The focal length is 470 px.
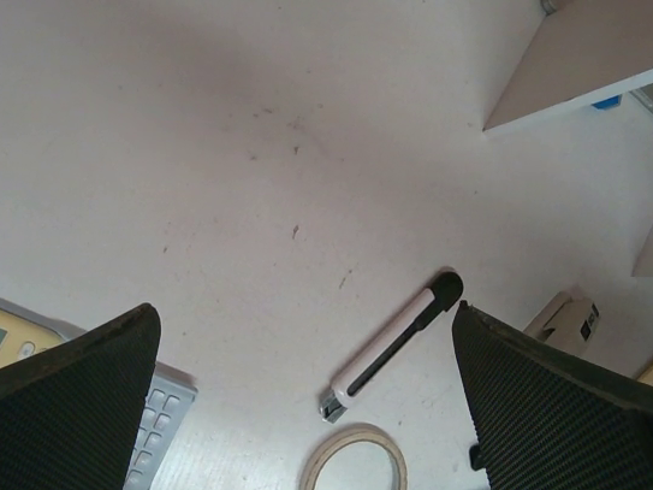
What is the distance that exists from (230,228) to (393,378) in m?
0.18

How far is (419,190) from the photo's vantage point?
410 millimetres

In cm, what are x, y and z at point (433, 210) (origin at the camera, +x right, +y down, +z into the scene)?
(9.3, -3.0, 41.5)

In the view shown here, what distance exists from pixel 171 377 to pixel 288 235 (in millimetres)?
132

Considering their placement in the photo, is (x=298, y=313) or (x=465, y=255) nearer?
(x=298, y=313)

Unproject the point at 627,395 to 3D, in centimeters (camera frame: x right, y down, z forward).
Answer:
(5.0, 2.5, 7.9)

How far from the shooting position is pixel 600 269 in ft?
1.64

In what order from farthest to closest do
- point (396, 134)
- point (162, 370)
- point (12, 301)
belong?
point (396, 134)
point (162, 370)
point (12, 301)

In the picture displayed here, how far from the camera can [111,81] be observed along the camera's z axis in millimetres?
313

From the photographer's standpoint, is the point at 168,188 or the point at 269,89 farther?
the point at 269,89

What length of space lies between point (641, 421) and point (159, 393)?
295mm

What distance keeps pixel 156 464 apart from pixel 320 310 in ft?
0.52

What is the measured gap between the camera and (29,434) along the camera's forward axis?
7.9cm

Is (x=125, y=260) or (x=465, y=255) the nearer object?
(x=125, y=260)

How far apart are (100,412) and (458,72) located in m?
0.42

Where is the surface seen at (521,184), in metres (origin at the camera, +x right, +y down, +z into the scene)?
(0.186, -0.057, 0.458)

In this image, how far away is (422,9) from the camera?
0.42 meters

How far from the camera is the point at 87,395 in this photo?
100mm

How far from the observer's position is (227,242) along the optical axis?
1.119 ft

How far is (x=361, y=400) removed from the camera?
0.38m

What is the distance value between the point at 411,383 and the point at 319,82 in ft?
0.85

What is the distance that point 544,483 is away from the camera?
0.309 feet

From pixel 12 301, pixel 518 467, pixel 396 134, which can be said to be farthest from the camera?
pixel 396 134
